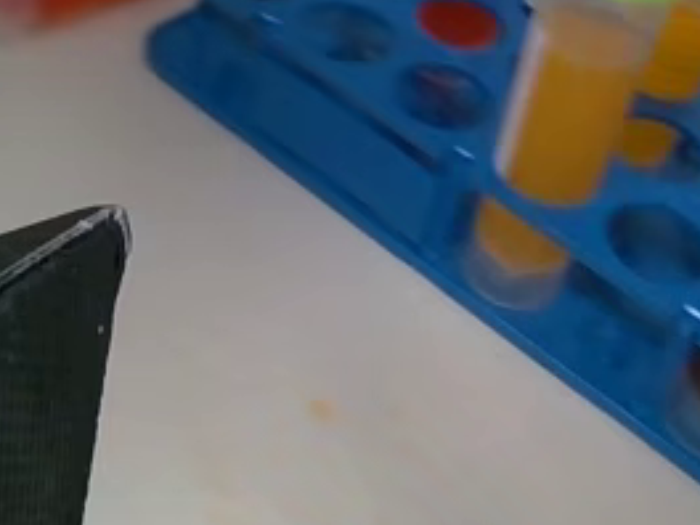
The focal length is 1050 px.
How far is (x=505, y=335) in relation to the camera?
0.965 ft

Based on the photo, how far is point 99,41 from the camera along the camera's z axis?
345 mm

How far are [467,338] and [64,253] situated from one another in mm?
217

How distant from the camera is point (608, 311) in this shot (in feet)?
0.943

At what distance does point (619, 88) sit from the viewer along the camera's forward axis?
0.805 feet

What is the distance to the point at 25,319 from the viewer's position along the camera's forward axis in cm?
7.7

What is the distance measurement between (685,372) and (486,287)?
2.33 inches

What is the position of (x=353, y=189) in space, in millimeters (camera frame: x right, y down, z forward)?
(2, -22, 309)

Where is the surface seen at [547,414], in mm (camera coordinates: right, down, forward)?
(53, 40, 281)

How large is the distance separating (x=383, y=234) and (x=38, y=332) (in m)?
0.230

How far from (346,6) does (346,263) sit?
0.077 meters

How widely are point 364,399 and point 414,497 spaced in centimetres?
3.0

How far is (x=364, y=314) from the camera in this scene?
293 mm

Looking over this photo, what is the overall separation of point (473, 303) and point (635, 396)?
51 mm

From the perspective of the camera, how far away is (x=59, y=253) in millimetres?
84

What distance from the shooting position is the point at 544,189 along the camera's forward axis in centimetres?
27.1

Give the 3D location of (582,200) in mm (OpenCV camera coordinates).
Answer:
(62, -17, 273)

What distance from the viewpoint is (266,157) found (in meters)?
0.323
